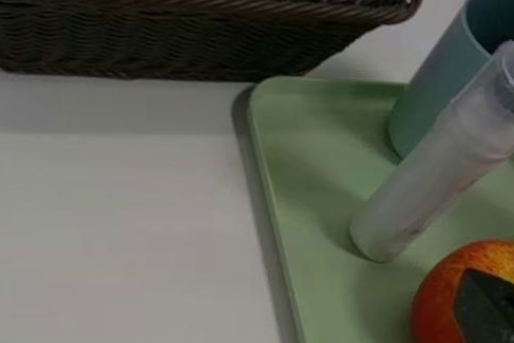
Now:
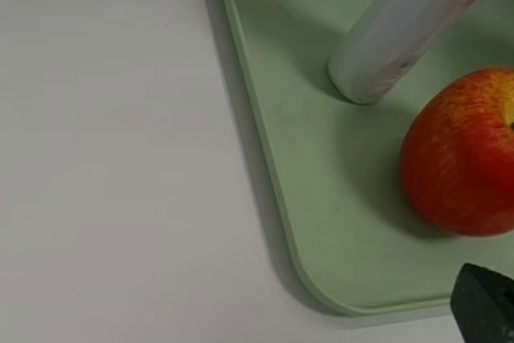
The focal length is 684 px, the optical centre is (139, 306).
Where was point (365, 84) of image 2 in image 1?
[381, 245]
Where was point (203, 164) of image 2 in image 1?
[237, 309]
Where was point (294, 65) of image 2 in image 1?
[320, 227]
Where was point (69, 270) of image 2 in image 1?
out of view
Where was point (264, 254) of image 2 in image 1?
out of view
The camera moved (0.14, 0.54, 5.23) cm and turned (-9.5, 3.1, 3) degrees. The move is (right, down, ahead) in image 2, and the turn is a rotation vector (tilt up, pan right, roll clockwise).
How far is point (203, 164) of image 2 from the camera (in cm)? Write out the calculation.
In image 1: (237, 309)
Lens distortion: small
With the camera's turn undone = (237, 309) rotated by (9.5, -3.1, -3) degrees = (198, 191)
Disparity in y = 191 − 164 = 27 px
Pixels from centre = 191 − 306 = -115 px
Depth = (focal length × move down − pixels from centre × move ahead) / disparity = (684 × 0.54 − (-115) × 5.23) / 27 = (369.36 − (-601.45)) / 27 = 970.81 / 27 = 36.0 cm
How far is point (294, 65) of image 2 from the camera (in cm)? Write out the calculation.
In image 1: (320, 227)
Lens distortion: small
With the camera's turn undone = (320, 227) rotated by (9.5, -3.1, -3) degrees = (279, 102)
Disparity in y = 102 − 65 = 37 px
Pixels from centre = 102 − 306 = -204 px
Depth = (focal length × move down − pixels from centre × move ahead) / disparity = (684 × 0.54 − (-204) × 5.23) / 37 = (369.36 − (-1066.92)) / 37 = 1436.28 / 37 = 38.8 cm
